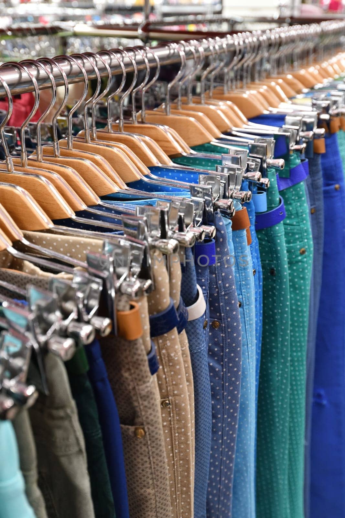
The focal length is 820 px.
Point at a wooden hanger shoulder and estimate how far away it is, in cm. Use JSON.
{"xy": [130, 142], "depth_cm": 125.7}
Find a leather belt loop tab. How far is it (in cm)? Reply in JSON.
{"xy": [130, 322], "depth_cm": 89.9}
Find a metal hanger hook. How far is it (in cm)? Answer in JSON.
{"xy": [48, 107], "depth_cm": 115.2}
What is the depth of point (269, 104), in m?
1.644
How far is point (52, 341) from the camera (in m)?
0.812
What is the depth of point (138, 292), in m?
0.908
